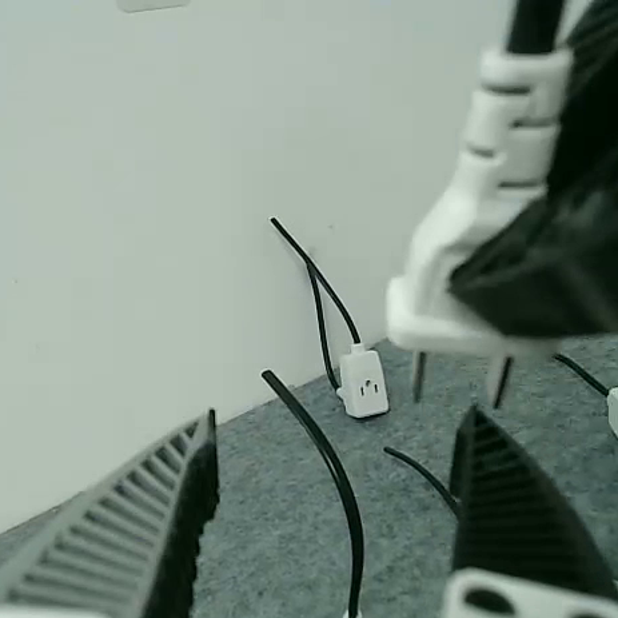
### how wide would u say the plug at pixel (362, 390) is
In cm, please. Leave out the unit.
3.5

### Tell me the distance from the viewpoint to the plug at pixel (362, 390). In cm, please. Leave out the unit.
47.6

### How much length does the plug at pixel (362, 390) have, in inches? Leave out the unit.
2.2

